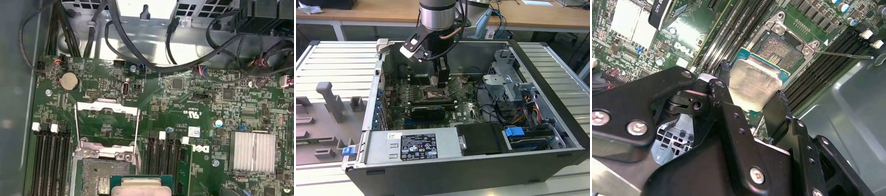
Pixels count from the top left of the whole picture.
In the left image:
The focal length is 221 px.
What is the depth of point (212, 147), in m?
0.245
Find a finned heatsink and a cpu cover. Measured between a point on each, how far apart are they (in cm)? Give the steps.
Finned heatsink: pixel (255, 151), depth ≈ 23.3 cm
Cpu cover: pixel (126, 110), depth ≈ 24.9 cm
Gap across the image ≈ 14.5 cm
Depth gap = 24.9 - 23.3 = 1.6 cm
Distance = √(gap across the image² + depth gap²) = √(14.5² + 1.6²) = 14.6 cm
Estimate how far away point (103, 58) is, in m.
0.268
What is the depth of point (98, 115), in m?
0.250
